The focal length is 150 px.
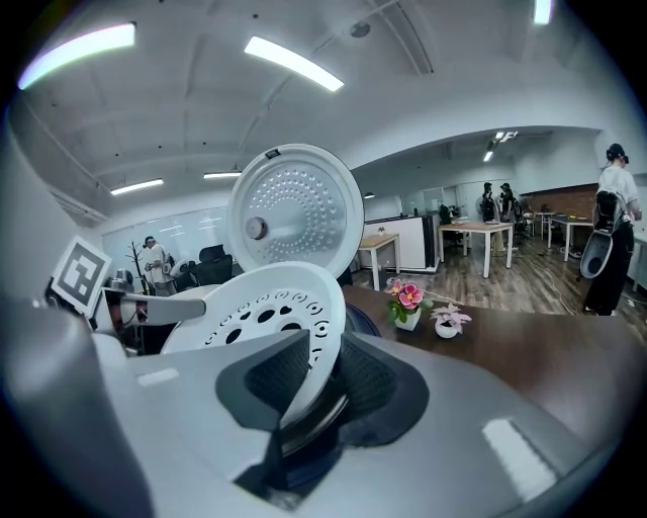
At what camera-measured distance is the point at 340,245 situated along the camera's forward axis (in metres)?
0.245

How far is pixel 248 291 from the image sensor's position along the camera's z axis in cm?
18.9

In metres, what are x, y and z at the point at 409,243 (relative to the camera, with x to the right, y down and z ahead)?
(1.429, -0.223, 2.424)

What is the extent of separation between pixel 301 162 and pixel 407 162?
5789 mm

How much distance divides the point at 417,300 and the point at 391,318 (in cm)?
9.3

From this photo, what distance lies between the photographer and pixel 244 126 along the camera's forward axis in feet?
8.462

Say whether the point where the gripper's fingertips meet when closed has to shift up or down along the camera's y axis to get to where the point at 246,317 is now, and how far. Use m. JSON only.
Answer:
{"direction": "down", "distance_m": 0.025}

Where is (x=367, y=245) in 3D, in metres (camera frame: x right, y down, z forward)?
(0.560, -0.150, 2.038)

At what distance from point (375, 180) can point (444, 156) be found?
2476mm

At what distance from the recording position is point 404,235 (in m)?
2.452

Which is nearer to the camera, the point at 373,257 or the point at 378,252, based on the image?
the point at 373,257

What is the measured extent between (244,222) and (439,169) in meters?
5.756

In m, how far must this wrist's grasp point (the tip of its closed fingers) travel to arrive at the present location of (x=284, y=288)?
0.082

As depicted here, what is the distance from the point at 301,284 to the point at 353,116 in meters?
3.575

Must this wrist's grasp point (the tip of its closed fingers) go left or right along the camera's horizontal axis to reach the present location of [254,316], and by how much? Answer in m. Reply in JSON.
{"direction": "left", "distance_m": 0.081}

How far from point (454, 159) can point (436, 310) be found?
5610 millimetres

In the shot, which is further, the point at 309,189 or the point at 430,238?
the point at 430,238

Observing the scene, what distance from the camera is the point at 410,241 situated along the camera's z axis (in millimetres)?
2401

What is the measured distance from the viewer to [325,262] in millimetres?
257

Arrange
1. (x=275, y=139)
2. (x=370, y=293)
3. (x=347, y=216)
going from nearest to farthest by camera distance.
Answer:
(x=347, y=216) < (x=370, y=293) < (x=275, y=139)

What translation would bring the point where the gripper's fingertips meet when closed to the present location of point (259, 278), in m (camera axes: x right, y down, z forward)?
(-0.079, -0.024, 0.080)

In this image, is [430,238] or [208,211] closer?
[430,238]

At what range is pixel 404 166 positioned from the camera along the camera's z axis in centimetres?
442.8

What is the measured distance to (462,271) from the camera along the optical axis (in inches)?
80.14

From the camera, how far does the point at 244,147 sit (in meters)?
3.282

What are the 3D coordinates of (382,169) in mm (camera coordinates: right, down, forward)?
(2015, -3113, 4873)

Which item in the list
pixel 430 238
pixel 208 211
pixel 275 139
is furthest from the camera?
pixel 208 211
